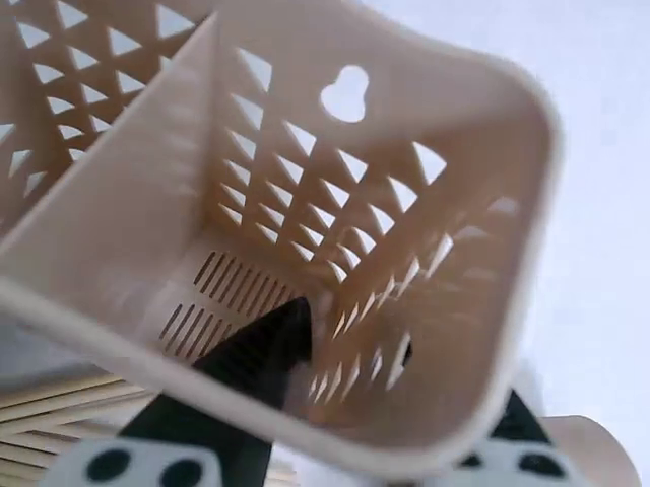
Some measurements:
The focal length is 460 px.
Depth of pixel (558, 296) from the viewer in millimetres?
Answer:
Pixel (558, 296) sits about 235 millimetres away.
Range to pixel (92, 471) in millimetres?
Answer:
It's roughly 70 millimetres from the lens.
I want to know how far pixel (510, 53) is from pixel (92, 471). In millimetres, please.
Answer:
It comes to 247 millimetres.
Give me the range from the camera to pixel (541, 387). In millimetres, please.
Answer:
Depth: 234 millimetres.
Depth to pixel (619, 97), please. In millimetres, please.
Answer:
Looks like 242 millimetres.
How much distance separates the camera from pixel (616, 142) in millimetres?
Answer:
Maybe 241 millimetres.
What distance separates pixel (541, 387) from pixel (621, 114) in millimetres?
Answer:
About 149 millimetres apart.
